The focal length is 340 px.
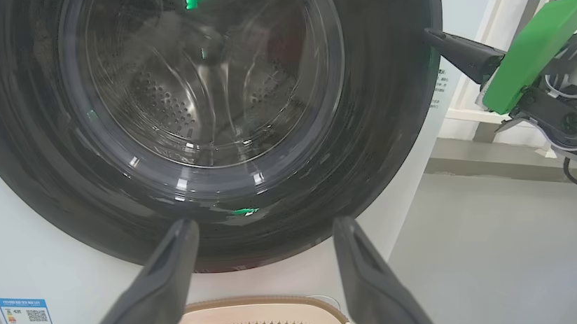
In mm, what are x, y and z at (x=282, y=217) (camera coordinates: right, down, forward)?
(-7, 75, 444)

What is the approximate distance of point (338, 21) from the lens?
0.376 metres

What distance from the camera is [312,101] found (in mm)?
443

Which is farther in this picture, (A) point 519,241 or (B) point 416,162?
(A) point 519,241

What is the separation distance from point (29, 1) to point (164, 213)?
0.843ft

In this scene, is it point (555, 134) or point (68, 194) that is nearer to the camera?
point (555, 134)

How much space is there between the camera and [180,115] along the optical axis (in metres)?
0.451

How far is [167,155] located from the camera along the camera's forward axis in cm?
45.8

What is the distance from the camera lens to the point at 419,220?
113.6 cm

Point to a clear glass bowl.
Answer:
(202, 53)

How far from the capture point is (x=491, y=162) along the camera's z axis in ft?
5.153

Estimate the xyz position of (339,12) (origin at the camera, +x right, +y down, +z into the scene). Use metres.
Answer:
(0.053, -0.153, 0.369)

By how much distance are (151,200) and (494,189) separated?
1.479 m

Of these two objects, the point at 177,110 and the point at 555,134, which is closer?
the point at 555,134

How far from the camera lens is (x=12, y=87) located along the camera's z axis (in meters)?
0.327

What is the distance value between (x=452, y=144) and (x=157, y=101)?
62.55 inches

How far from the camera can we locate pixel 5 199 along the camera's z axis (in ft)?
1.279

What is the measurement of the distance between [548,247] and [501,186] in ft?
1.417
